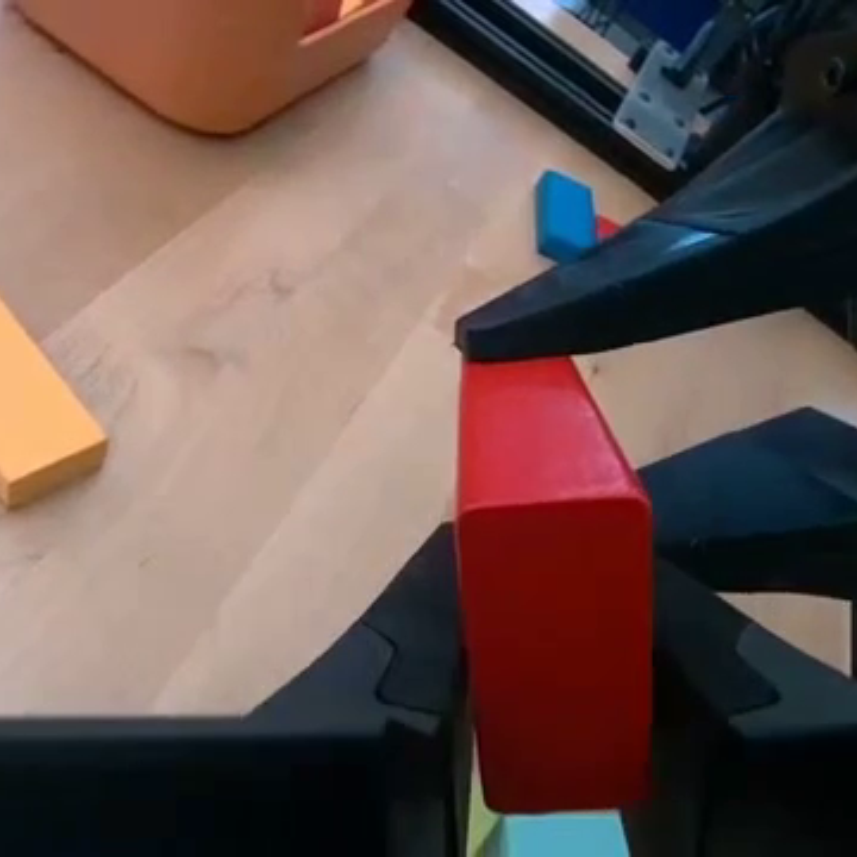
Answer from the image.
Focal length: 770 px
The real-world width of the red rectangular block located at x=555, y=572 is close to 1.6 centimetres.
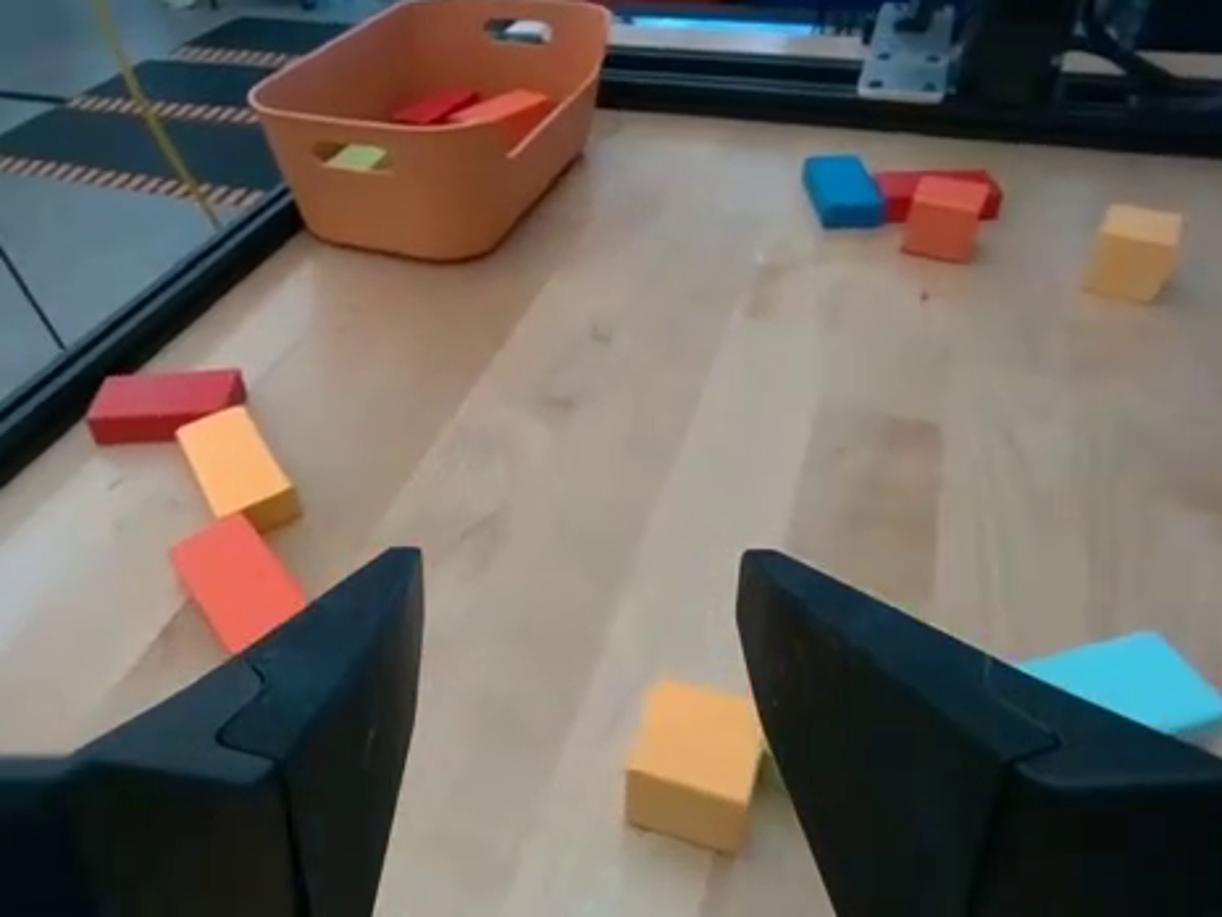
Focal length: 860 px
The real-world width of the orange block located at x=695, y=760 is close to 3.1 centimetres.
